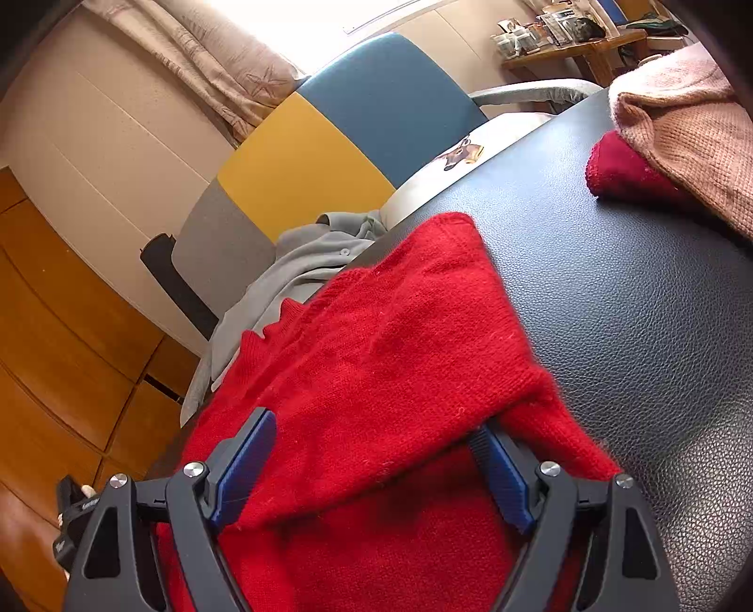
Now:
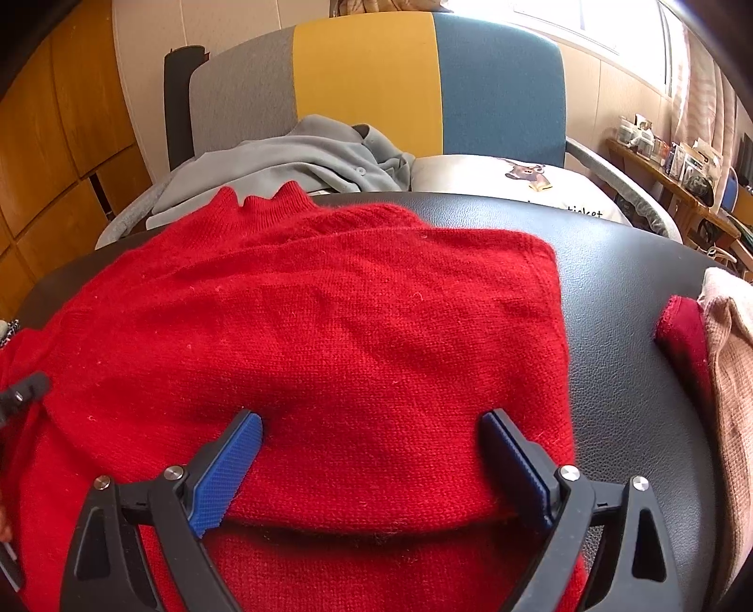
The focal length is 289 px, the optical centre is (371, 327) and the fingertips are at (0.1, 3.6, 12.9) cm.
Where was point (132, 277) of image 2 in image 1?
[215, 424]
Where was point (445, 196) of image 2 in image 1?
[402, 222]
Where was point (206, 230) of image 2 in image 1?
[248, 367]
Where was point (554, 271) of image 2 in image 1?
[469, 227]
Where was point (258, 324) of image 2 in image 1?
[299, 392]
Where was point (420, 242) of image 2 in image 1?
[377, 277]
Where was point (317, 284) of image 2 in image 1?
[323, 346]
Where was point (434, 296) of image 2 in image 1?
[390, 305]
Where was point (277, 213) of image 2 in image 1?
[284, 328]
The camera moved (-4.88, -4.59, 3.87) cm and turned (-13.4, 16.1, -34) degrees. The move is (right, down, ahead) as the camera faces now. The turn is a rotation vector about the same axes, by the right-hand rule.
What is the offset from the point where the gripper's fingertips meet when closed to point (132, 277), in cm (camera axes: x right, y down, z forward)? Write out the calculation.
In image 1: (215, 424)
Lens distortion: too large to triangulate
Depth by eye ≈ 19.2 cm
Right of the camera ≈ -21.6 cm
Down from the camera ≈ -4.5 cm
From the fingertips = (right, down, depth) − fingertips = (-21.6, -4.5, 19.2) − (0.1, 3.6, 12.9) = (-21.7, -8.1, 6.3) cm
Is that point where the fingertips would close? no
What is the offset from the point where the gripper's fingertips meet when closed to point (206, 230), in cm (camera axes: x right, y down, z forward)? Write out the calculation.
In image 1: (248, 367)
Lens distortion: too large to triangulate
Depth by eye ≈ 22.3 cm
Right of the camera ≈ -15.0 cm
Down from the camera ≈ -8.9 cm
From the fingertips = (right, down, depth) − fingertips = (-15.0, -8.9, 22.3) − (0.1, 3.6, 12.9) = (-15.1, -12.5, 9.4) cm
Is that point where the fingertips would close? no
